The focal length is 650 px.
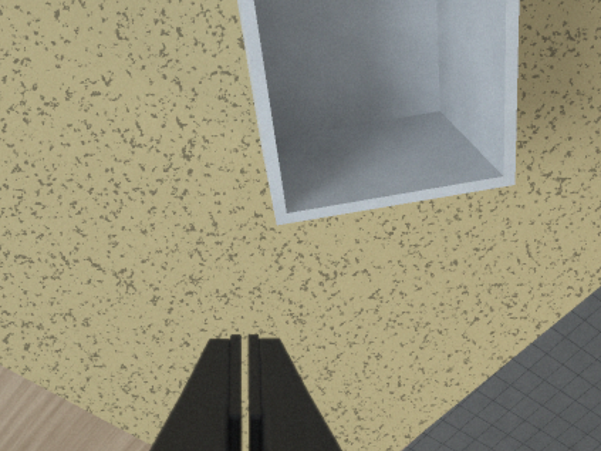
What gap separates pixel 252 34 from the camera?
21.0 centimetres

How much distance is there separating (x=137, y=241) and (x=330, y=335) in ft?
0.404

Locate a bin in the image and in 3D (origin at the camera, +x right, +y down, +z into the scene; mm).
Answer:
(377, 14), at (34, -94, 286)

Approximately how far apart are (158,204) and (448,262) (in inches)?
6.28

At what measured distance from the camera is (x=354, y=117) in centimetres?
30.9

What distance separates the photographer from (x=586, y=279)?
0.379m

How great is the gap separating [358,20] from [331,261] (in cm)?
12.8

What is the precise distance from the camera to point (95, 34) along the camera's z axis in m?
0.276

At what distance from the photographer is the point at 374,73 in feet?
0.982

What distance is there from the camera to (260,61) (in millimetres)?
215

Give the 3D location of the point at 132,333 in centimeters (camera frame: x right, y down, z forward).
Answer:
(-9.3, 6.0, 35.8)

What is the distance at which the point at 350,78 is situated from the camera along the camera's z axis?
0.982 ft

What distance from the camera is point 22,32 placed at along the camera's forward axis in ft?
0.891

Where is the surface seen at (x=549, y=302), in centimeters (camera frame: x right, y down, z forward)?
(14.1, 4.3, 38.4)
